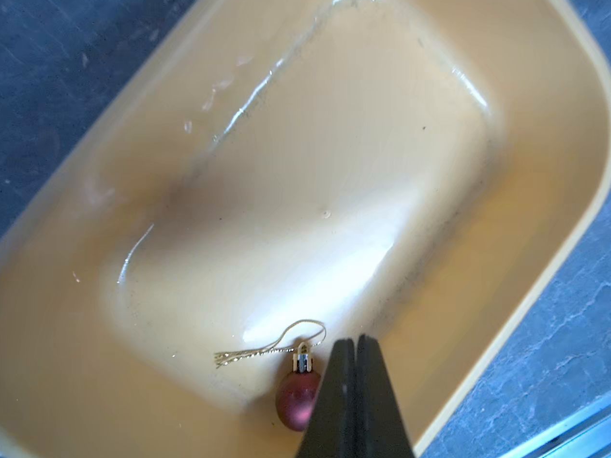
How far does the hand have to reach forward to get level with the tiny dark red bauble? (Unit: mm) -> ~48 millimeters
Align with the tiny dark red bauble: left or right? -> Left
